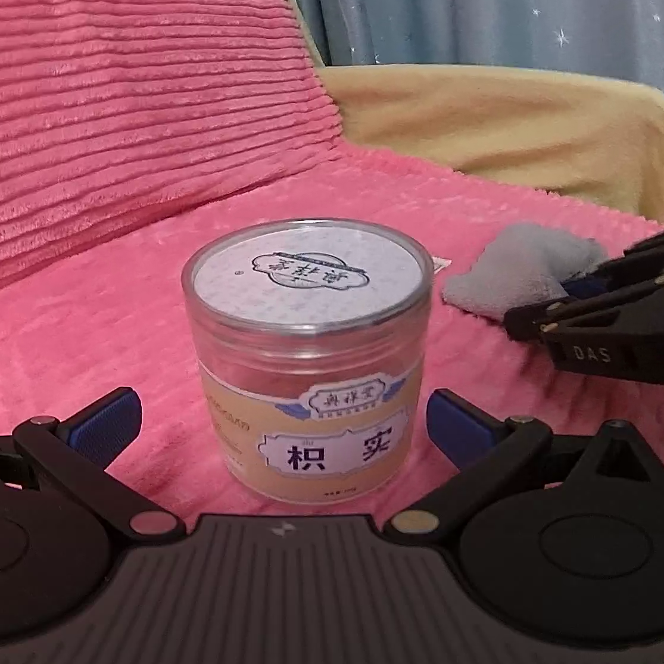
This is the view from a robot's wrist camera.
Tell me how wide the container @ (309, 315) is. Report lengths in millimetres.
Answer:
73 millimetres or so.
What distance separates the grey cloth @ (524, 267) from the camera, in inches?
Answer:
9.1 inches or so.
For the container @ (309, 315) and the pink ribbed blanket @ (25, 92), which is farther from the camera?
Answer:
It's the pink ribbed blanket.
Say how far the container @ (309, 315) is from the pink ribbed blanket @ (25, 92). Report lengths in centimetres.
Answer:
roughly 36.8 centimetres
